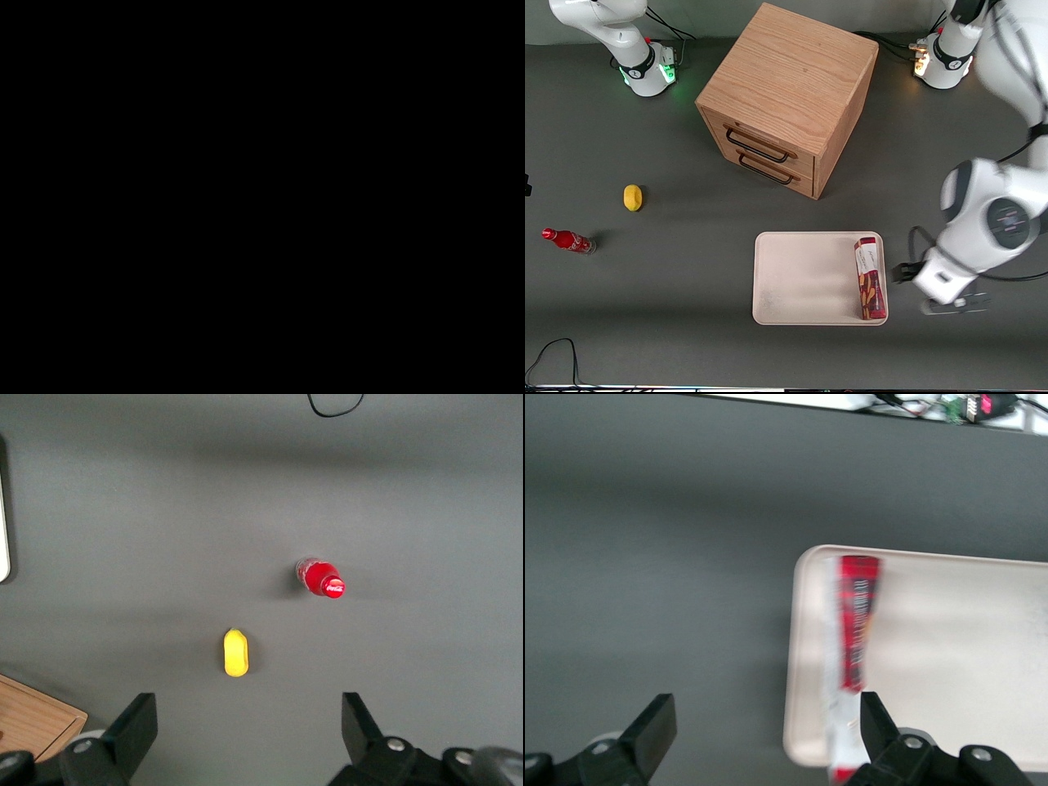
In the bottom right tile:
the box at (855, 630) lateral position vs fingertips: 8.0cm right.
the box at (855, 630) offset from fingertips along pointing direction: 15.0cm.
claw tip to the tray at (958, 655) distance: 32.4cm.
